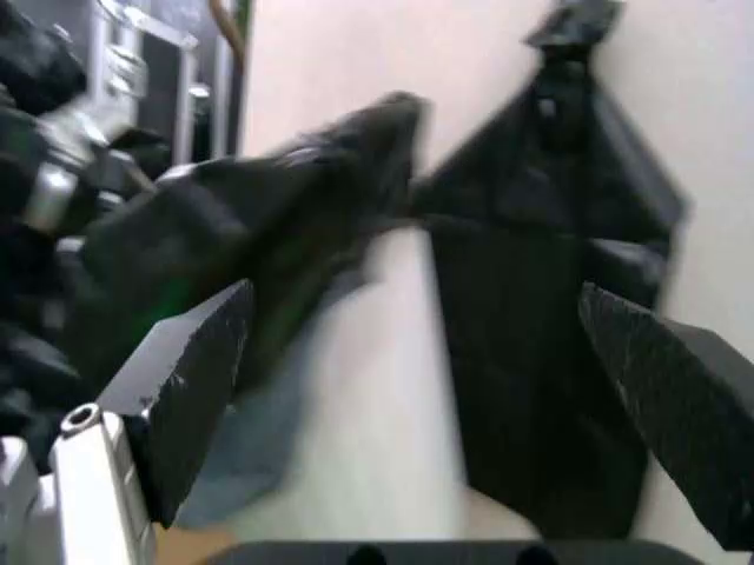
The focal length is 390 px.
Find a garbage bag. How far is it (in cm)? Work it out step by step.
Position in the image: (554, 200)
Opposite edges: (441, 301), (669, 253)
Apparent size = sqrt((669 - 441)^2 + (301 - 253)^2) = 233 px
Actual size: about 20.7 cm
Depth = focal length * actual size / apparent size = 390 * 20.7 / 233 = 34.6 cm
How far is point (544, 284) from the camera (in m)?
0.371
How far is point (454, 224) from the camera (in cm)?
41.3
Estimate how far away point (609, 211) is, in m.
0.324
